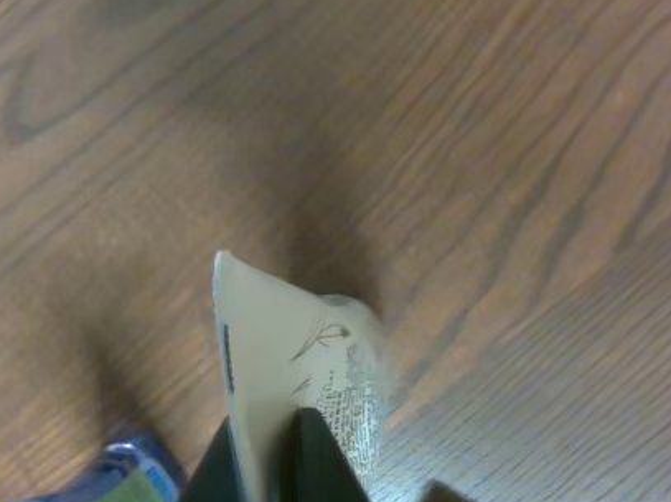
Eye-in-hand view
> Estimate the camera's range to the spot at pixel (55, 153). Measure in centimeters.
I'd say 28.8 cm.
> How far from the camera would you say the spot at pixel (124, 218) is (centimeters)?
28.2 cm from the camera.
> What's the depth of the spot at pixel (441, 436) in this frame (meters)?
The spot at pixel (441, 436) sits about 0.262 m away.
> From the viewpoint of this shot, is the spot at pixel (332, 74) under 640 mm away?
yes
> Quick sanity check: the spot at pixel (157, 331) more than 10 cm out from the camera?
yes
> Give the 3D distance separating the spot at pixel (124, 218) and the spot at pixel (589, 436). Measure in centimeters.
25.4 cm
